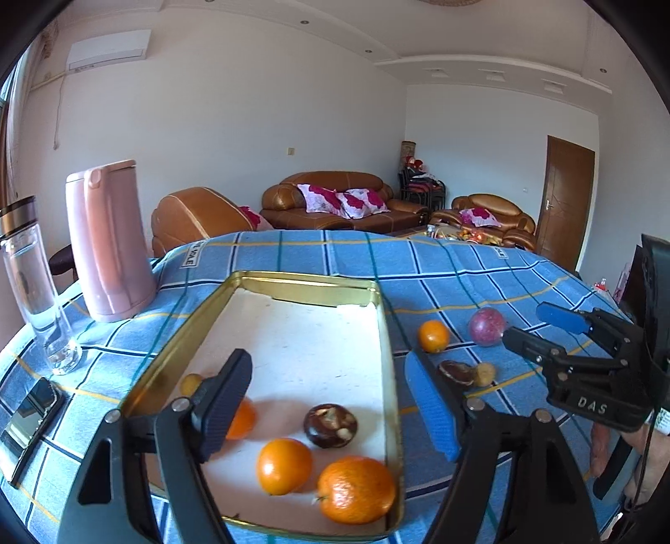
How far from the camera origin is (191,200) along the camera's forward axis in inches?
45.60

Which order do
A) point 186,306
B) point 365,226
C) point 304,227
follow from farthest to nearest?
point 365,226 > point 304,227 > point 186,306

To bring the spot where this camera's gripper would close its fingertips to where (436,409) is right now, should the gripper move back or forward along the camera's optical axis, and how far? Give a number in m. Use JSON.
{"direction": "back", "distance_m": 0.049}

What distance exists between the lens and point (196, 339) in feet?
0.792

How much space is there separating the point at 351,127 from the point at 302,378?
11.969 feet

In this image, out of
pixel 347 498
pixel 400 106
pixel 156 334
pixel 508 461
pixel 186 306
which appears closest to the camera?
pixel 347 498

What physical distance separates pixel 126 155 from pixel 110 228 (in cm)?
212.7

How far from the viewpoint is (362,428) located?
0.181 m

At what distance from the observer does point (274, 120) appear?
2307mm

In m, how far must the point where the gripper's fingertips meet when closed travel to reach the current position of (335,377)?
0.116

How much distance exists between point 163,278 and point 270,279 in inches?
8.15

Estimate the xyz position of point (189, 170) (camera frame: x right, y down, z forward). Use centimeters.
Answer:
(-127.2, -106.2, 192.7)

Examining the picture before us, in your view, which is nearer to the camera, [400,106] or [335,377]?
[335,377]

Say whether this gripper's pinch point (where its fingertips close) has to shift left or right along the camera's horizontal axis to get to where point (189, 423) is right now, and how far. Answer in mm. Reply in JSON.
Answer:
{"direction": "left", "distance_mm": 46}

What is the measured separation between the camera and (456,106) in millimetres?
3090

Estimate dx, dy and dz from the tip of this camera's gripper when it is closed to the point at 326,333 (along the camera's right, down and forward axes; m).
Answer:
(-0.001, 0.020, 0.163)

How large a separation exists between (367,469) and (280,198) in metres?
2.558

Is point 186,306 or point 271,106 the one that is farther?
point 271,106

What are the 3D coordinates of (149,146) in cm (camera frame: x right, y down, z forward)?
(-153.3, -120.3, 156.1)

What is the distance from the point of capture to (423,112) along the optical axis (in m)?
3.510

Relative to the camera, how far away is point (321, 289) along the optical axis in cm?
33.5

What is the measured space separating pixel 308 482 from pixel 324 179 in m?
3.005

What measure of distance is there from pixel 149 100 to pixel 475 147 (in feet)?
14.274

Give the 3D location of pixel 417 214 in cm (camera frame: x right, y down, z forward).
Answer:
(119.5, -94.9, 316.6)

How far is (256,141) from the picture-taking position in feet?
7.468

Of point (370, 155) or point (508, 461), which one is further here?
point (370, 155)

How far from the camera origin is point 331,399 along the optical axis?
21.0 cm
